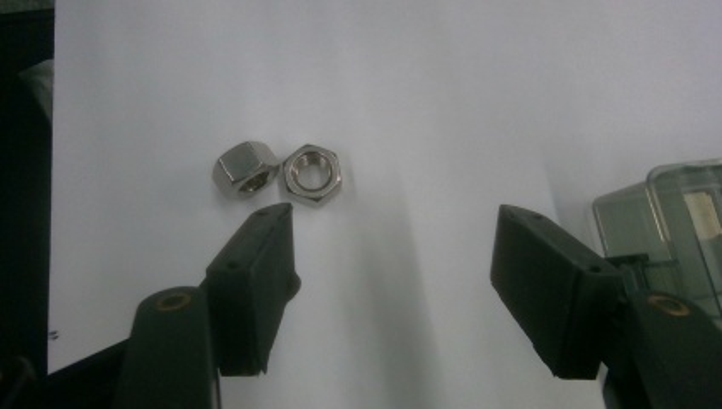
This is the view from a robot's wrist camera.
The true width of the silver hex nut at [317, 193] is 2 centimetres.
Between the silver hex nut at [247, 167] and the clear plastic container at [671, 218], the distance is 14 centimetres.
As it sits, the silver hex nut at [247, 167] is 2 centimetres tall.
